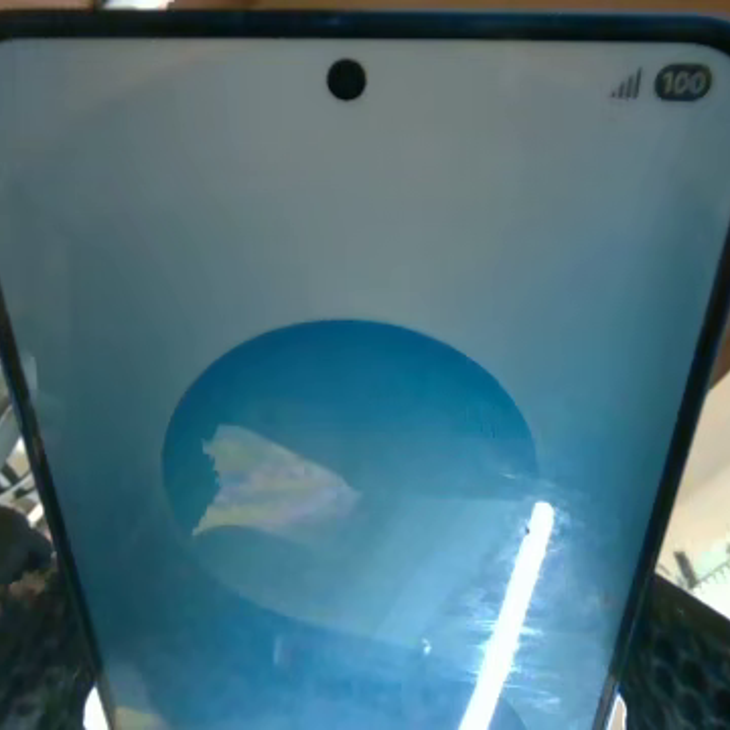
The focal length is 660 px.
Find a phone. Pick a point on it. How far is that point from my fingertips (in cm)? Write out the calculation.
Where the fingertips would meet: pixel (363, 599), depth ~ 9.5 cm
Phone: pixel (357, 234), depth ~ 7.1 cm
Forward = object depth - fingertip depth = 7.1 - 9.5 = -2.4 cm
Right of the fingertips ~ 0.0 cm
Down from the fingertips ~ -4.8 cm
Straight-line distance = sqrt(forward**2 + right**2 + down**2) = sqrt((-2.4)**2 + 0.0**2 + (-4.8)**2) = 5.4 cm
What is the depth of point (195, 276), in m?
0.073
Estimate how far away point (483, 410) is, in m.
0.080
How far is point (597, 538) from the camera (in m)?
0.087
